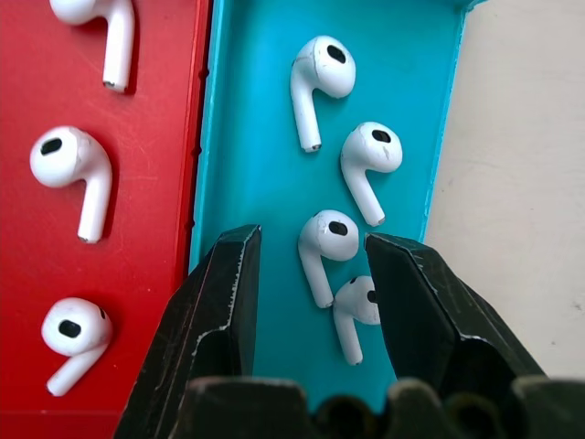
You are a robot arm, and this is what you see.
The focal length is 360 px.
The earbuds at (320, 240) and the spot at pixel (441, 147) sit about 2 in from each other.
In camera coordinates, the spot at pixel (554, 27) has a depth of 5 in.
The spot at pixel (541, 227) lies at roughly 5 in from the camera.
